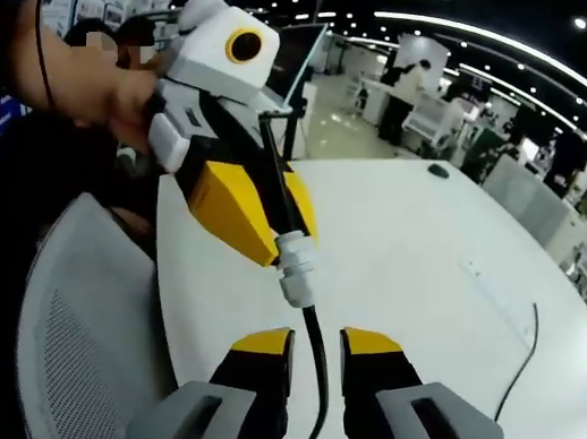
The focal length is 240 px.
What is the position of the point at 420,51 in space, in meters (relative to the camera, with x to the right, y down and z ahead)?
(2.953, -3.986, 4.028)

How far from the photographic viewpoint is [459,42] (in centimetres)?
327.2

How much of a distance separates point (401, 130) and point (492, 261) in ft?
10.100

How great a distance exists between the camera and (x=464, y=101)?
8.115ft

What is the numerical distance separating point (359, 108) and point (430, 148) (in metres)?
2.022

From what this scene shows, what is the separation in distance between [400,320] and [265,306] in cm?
20.9

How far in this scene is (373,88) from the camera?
3.513 metres

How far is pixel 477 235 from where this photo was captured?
54.5 centimetres

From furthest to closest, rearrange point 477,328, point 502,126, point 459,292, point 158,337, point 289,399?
1. point 502,126
2. point 459,292
3. point 477,328
4. point 158,337
5. point 289,399

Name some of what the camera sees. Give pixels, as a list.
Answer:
- thin black cable (322, 380)

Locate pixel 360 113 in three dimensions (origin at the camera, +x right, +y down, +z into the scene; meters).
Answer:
(1.224, -1.952, 3.984)

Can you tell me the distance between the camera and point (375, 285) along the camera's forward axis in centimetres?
37.6

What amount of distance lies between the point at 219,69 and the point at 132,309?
0.293 meters

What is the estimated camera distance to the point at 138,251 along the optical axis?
1.032 feet

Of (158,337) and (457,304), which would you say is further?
(457,304)

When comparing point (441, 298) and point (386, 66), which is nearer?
point (441, 298)

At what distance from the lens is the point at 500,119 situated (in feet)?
11.683

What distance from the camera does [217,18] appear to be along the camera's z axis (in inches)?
4.07
